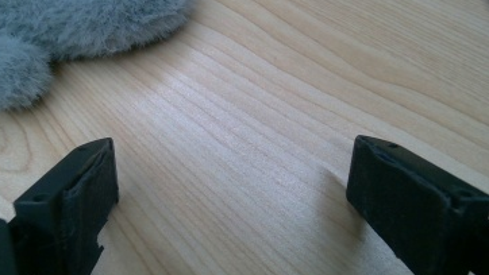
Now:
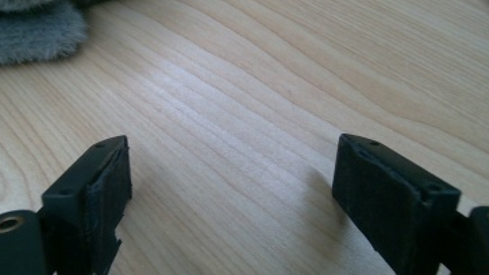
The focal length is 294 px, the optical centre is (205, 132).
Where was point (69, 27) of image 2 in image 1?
moved
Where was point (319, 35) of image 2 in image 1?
[306, 8]
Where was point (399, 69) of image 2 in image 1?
[381, 38]
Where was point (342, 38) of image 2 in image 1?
[328, 11]
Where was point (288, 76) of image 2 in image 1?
[275, 44]
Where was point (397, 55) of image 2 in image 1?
[380, 26]
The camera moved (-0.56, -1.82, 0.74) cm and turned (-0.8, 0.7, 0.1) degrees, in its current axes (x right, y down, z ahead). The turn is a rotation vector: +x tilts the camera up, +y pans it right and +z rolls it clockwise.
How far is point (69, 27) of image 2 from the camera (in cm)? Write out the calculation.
Match in image 1: it moved, so can't triangulate
Estimated depth ~ 12.6 cm
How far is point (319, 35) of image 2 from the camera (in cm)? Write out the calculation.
Match in image 1: (306, 8)
Lens distortion: small
Without the rotation = (306, 8) rotated by (0.8, -0.7, -0.1) degrees = (302, 3)
Disparity in y = 3 - 35 = -32 px
Pixels from centre = 3 - 132 = -129 px
Depth = (focal length * move down - pixels from centre * move ahead) / disparity = (294 * (-1.82) - (-129) * 0.74) / (-32) = (-535.08 - (-95.46)) / (-32) = -439.62 / (-32) = 13.7 cm
